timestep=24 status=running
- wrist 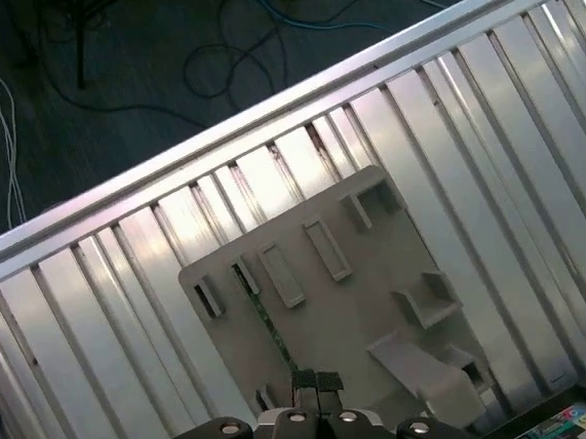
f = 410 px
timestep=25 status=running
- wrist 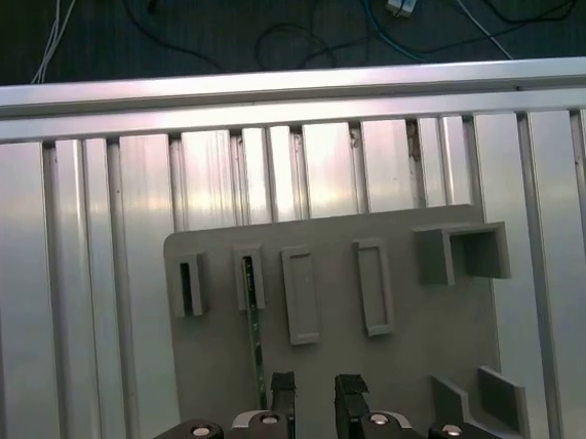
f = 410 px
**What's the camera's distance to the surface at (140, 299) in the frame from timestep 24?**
Approx. 36.0 centimeters

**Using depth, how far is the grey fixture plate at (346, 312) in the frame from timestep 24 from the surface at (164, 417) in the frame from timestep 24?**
Approx. 18.7 centimeters

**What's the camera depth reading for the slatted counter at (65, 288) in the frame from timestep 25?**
Approx. 25.2 centimeters

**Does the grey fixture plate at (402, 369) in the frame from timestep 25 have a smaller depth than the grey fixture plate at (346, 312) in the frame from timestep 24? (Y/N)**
Y

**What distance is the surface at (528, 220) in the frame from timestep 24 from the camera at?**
Approx. 38.4 centimeters

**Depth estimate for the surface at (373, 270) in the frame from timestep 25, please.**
Approx. 25.2 centimeters

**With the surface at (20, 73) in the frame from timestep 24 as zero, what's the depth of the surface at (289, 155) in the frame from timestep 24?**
Approx. -80.7 centimeters

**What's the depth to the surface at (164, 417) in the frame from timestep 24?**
Approx. 35.3 centimeters

